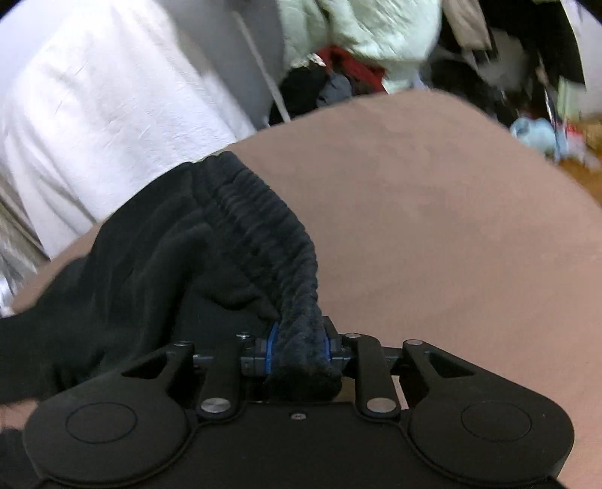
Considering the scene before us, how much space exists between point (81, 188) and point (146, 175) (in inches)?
7.80

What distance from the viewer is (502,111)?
0.844m

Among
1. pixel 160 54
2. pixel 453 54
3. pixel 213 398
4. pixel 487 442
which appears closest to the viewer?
pixel 487 442

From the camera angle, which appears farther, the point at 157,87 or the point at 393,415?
the point at 157,87

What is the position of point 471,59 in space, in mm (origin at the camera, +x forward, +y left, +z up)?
(718, -677, 781)

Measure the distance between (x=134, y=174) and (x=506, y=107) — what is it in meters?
1.436

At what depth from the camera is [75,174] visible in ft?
1.765

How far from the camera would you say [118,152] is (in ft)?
1.842

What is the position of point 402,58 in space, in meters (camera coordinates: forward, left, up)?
(0.713, -0.353, 0.677)

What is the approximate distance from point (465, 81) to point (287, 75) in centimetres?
77.1

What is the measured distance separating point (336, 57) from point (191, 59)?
1.571ft

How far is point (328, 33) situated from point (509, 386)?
0.950 m

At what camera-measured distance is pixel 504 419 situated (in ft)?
0.136

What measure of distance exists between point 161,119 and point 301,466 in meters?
0.734

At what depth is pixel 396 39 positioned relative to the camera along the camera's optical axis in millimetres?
641

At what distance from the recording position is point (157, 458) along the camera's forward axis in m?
0.036

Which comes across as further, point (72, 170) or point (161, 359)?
point (72, 170)

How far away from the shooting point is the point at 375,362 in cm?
7.9

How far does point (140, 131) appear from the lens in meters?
0.560

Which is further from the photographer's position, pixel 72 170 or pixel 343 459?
pixel 72 170

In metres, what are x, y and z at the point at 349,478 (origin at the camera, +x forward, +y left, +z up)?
(0.036, -0.009, -0.038)

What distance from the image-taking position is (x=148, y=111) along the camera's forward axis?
21.31 inches

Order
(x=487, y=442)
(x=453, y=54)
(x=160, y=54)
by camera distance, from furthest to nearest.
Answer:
1. (x=453, y=54)
2. (x=160, y=54)
3. (x=487, y=442)
